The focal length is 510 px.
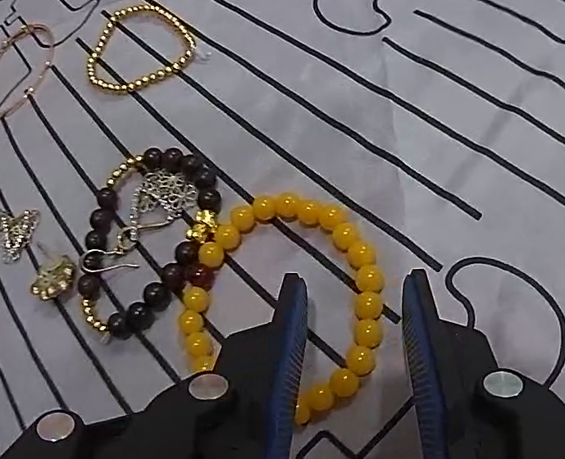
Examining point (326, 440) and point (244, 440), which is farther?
point (326, 440)

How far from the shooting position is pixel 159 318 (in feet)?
0.510

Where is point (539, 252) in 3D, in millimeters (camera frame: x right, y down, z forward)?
(70, 8, 127)

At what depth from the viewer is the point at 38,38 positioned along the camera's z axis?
244 mm

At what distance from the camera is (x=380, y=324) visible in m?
0.133

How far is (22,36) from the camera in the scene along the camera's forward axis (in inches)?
9.87

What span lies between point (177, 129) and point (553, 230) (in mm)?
133

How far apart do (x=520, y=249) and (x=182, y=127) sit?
0.124 m

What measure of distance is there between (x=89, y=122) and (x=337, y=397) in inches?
5.85

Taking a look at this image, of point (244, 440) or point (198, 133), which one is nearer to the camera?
point (244, 440)

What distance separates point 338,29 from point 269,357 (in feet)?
0.450

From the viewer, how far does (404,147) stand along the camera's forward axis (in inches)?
6.03

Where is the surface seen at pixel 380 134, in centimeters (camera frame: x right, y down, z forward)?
(3.1, -3.0, 15.8)

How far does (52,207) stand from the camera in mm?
187

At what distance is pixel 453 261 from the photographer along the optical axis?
0.135m

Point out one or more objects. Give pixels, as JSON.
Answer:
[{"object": "yellow bead bracelet", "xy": [354, 246]}]

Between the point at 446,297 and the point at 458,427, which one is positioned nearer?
the point at 458,427

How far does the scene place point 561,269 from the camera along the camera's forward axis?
0.405 feet
